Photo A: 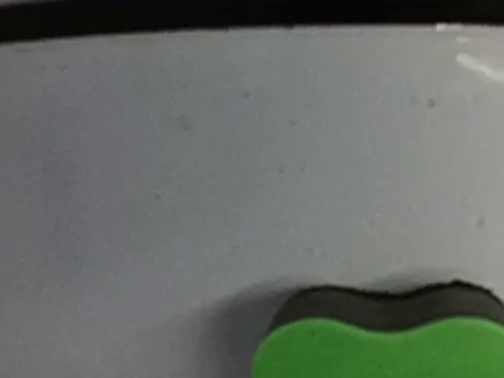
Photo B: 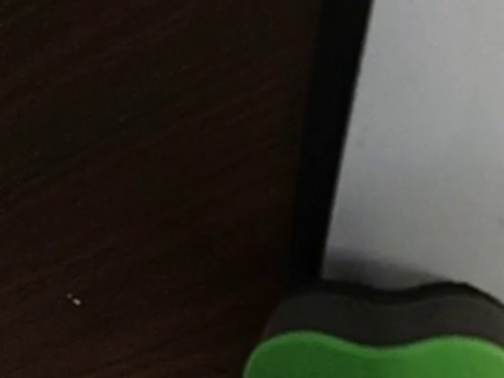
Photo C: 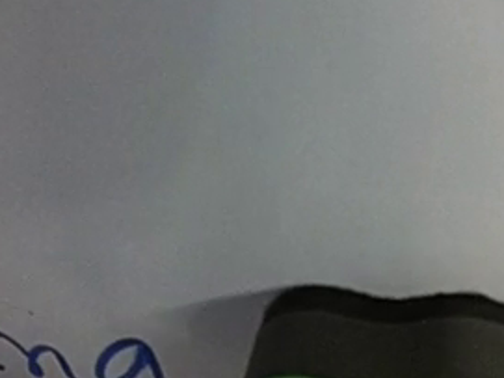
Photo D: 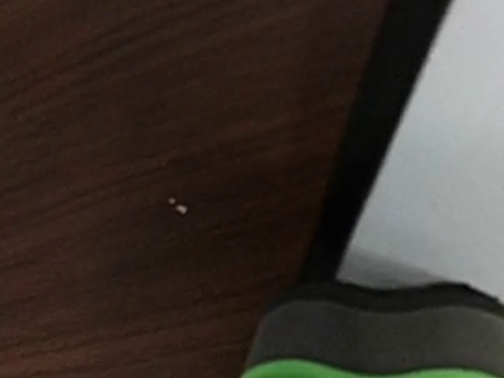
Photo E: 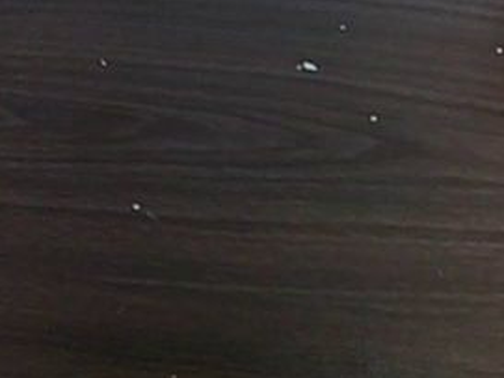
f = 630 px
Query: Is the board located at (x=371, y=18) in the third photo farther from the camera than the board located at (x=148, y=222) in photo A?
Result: no
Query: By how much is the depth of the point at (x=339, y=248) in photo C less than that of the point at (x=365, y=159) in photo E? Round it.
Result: 10 in
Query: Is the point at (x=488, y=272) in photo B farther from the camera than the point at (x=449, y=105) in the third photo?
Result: yes
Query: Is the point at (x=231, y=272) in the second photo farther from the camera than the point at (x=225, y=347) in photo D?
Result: yes
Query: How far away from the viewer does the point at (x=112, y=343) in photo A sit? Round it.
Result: 4 in
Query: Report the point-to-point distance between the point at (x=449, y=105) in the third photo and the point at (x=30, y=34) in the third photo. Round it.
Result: 2 in
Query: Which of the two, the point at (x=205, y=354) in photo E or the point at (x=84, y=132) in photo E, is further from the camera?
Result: the point at (x=84, y=132) in photo E
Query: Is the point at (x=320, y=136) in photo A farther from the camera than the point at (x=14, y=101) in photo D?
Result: no
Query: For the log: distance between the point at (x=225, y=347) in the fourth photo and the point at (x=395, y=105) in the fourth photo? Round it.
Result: 4 in
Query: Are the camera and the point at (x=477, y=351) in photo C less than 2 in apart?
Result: no
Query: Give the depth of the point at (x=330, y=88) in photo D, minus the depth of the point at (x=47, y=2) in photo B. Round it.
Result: -3 in
